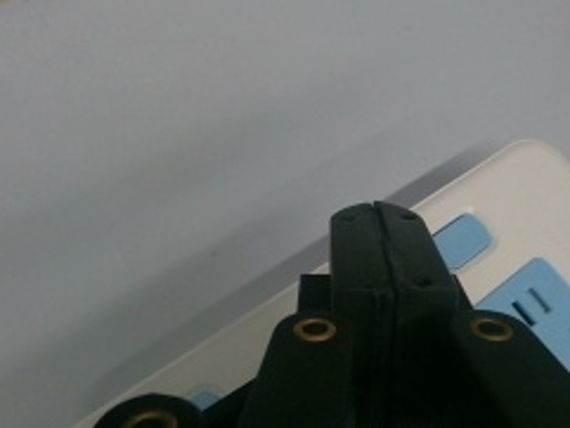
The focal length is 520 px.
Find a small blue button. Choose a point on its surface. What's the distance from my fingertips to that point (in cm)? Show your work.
Where the fingertips would meet: pixel (368, 247), depth ≈ 11.4 cm
Small blue button: pixel (464, 240), depth ≈ 14.2 cm
Forward = object depth - fingertip depth = 14.2 - 11.4 = 2.8 cm
Right of the fingertips ≈ 2.9 cm
Down from the fingertips ≈ 0.0 cm
Straight-line distance = √(forward² + right² + down²) = √(2.8² + 2.9² + 0.0²) = 4.0 cm
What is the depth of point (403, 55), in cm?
20.9
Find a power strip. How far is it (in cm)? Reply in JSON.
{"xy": [552, 263], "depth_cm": 14.3}
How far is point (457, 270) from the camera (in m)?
0.137
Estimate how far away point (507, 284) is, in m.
0.138
